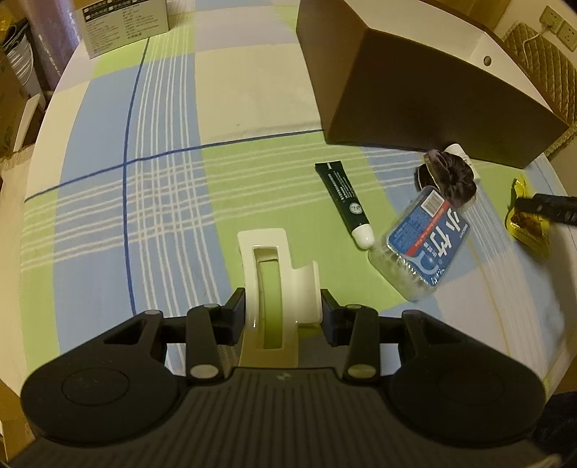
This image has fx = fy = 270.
[request] width of the dark green tube?
[reply] 19 mm
[request] Please tell me whether the dark scrunchie or the box is farther from the camera.
Options: the dark scrunchie | the box
[reply] the dark scrunchie
[request] Now find how far the blue label at (426,245) is from the printed carton at (122,28).
Options: 455 mm | 872 mm
[reply] 455 mm
